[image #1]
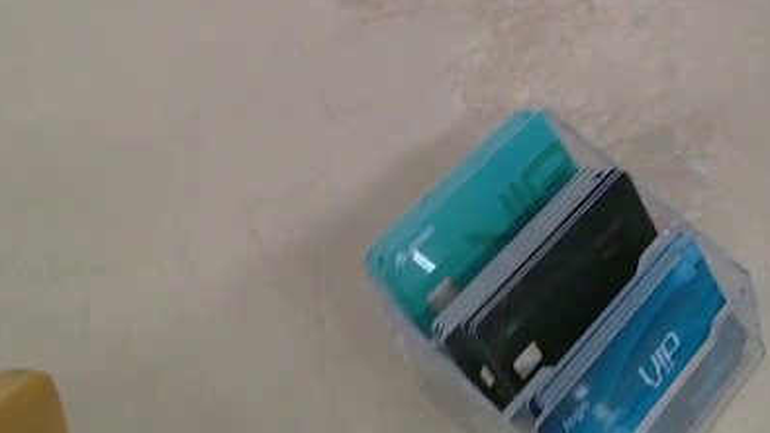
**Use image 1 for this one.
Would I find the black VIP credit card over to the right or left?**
right

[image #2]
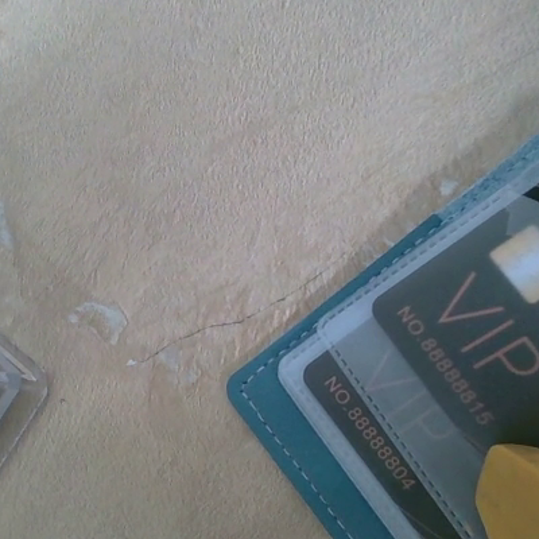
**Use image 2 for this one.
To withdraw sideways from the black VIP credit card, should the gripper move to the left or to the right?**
left

